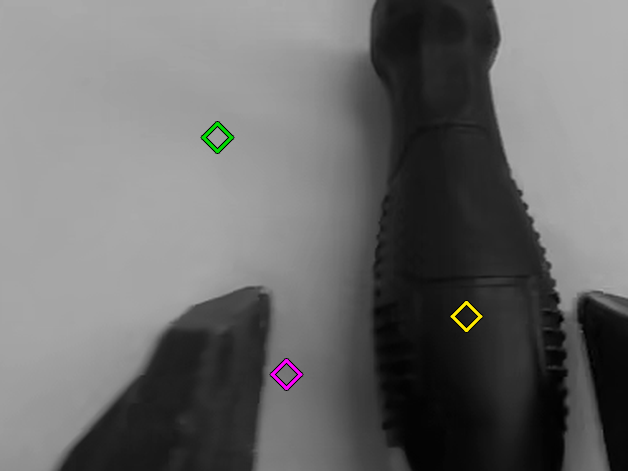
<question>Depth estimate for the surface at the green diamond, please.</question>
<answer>11.6cm</answer>
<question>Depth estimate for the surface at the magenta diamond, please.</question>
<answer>9.6cm</answer>
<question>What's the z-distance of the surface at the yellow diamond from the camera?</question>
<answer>8.1cm</answer>
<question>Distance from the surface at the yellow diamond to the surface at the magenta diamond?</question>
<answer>3.0cm</answer>
